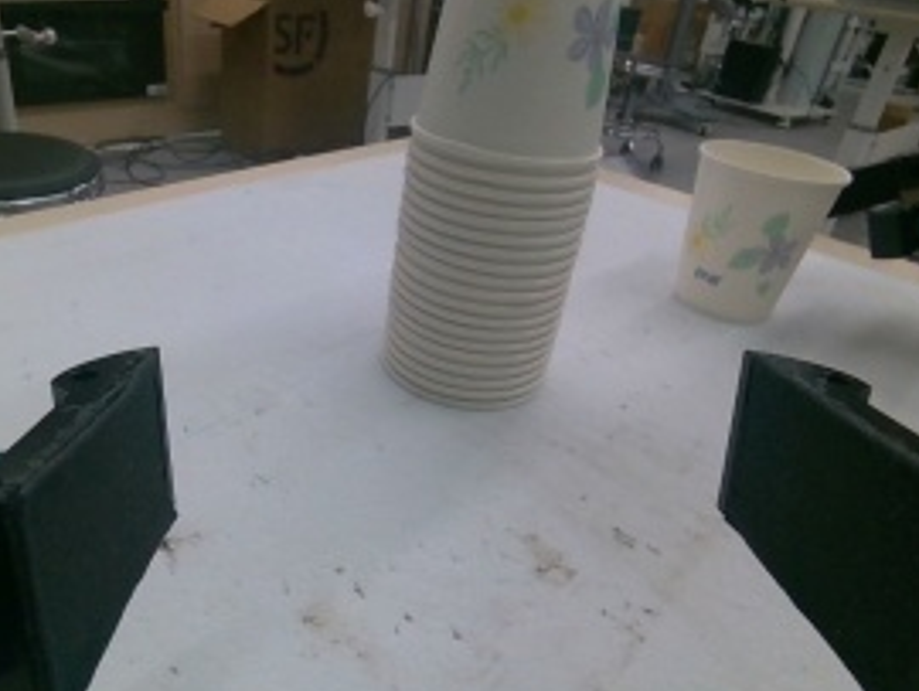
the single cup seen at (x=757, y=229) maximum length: 99 mm
